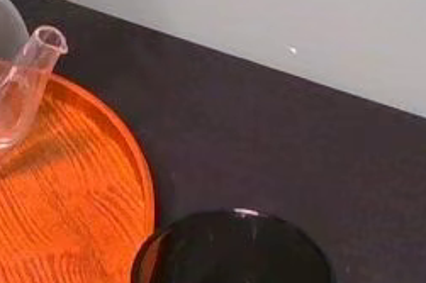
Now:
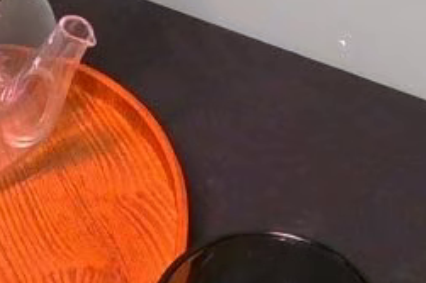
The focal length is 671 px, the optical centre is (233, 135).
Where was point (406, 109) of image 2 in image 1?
[351, 108]
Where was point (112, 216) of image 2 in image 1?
[85, 208]
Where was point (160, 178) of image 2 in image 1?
[128, 174]
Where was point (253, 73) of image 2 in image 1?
[211, 80]
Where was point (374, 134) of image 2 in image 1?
[322, 131]
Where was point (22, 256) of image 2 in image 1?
[4, 246]
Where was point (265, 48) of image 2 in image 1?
[222, 57]
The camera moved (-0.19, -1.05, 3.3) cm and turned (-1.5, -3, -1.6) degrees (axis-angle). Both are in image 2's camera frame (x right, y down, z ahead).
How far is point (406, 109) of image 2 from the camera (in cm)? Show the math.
Match in image 1: (351, 108)
Lens distortion: small
Corrected for the turn = (351, 108) rotated by (1.5, 3, 1.6) degrees = (389, 94)
Disparity in x = 389 - 406 = -17 px
Pixels from centre = 389 - 233 = 156 px
Depth = (focal length × move right - pixels from centre × move ahead) / disparity = (671 × (-0.19) - 156 × 3.3) / (-17) = (-127.49 - 514.8) / (-17) = -642.29 / (-17) = 37.8 cm
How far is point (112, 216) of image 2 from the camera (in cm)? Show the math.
Match in image 1: (85, 208)
Lens distortion: small
Corrected for the turn = (85, 208) rotated by (1.5, 3, 1.6) degrees = (120, 186)
Disparity in y = 186 - 216 = -30 px
Pixels from centre = 186 - 135 = 51 px
Depth = (focal length × move down - pixels from centre × move ahead) / disparity = (671 × (-1.05) - 51 × 3.3) / (-30) = (-704.55 - 168.3) / (-30) = -872.85 / (-30) = 29.1 cm
